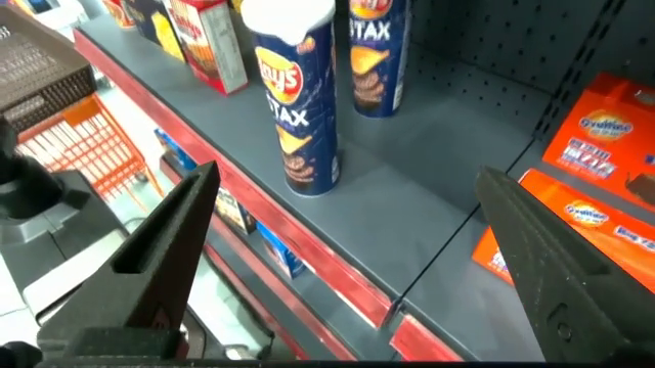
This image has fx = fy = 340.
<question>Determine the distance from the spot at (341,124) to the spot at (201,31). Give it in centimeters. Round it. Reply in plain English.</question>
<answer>I'd say 23 centimetres.</answer>
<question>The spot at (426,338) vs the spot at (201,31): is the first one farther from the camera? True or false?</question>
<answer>false</answer>
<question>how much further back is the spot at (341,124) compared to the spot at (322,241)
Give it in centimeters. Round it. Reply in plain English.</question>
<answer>About 9 centimetres.</answer>
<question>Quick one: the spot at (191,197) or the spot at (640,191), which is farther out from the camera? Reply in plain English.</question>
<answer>The spot at (640,191), it's more distant.</answer>
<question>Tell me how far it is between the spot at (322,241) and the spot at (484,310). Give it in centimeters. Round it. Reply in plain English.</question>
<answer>16 centimetres</answer>
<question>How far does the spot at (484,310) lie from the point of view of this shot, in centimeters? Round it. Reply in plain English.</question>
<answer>Roughly 29 centimetres from the viewpoint.</answer>
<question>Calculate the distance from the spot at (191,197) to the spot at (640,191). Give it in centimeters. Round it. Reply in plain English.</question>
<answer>Best guess: 43 centimetres.</answer>
